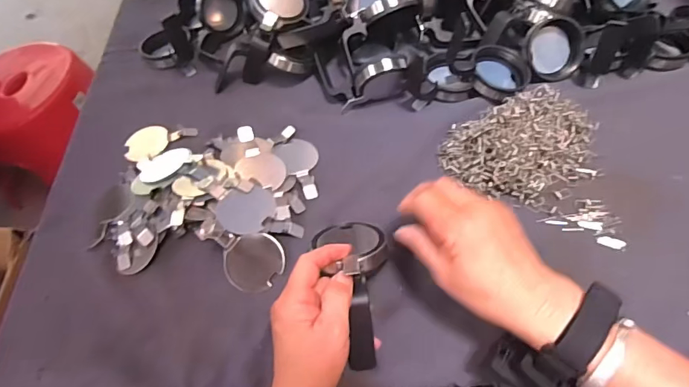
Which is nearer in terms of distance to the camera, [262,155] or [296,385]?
[296,385]

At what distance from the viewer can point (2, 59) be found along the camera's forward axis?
3.234 feet

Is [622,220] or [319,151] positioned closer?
[622,220]

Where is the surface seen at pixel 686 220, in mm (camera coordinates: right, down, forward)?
(321, 26, 420)

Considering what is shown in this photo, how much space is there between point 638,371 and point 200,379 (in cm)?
32.3

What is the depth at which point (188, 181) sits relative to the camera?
18.24 inches

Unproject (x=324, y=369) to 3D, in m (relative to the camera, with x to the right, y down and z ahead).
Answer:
(-0.014, 0.127, 0.322)

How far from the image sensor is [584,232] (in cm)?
43.1

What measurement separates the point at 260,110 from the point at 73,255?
0.845 feet

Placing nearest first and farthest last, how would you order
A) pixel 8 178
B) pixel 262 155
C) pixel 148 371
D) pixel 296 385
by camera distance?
1. pixel 296 385
2. pixel 148 371
3. pixel 262 155
4. pixel 8 178

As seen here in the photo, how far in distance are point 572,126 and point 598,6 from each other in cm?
19.0

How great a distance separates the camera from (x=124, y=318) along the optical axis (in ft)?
1.342

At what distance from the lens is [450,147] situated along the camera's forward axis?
1.585 feet

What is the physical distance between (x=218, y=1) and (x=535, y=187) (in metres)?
0.530

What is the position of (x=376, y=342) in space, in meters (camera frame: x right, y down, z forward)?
(0.027, 0.125, 0.374)

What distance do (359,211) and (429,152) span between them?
0.107m

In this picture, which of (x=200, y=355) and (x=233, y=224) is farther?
(x=233, y=224)

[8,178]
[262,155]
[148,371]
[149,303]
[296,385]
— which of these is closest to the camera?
[296,385]

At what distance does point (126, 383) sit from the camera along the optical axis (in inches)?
14.87

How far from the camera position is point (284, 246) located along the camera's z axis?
43.5 cm

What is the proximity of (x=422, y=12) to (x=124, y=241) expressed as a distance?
0.430 m

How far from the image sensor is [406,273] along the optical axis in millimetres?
413

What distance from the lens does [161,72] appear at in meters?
0.616
